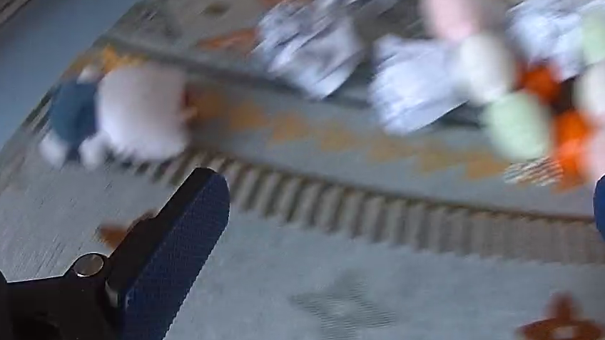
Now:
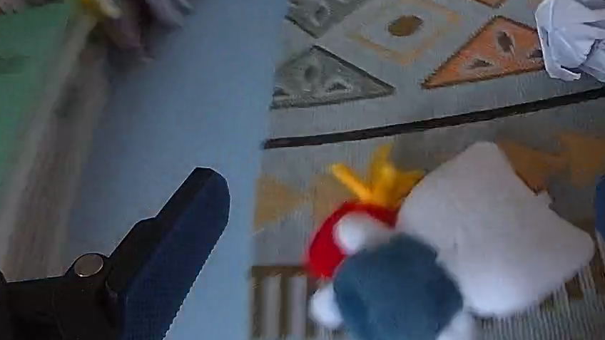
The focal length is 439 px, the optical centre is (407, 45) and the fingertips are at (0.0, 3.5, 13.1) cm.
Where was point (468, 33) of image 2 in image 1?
[246, 26]
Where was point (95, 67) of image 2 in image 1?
out of view
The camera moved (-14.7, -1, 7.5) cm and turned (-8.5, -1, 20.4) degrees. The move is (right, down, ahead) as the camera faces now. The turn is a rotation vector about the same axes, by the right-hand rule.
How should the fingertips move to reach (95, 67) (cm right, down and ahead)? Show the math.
Same point in image 1: out of view, so can't triangulate
Depth by eye ≈ 21.8 cm
Right of the camera ≈ -19.0 cm
Down from the camera ≈ 1.3 cm
From the fingertips = (right, down, depth) - fingertips = (-19.0, 1.3, 21.8) - (0.0, 3.5, 13.1) = (-19.0, -2.2, 8.7) cm
Is that point where the fingertips would close? no
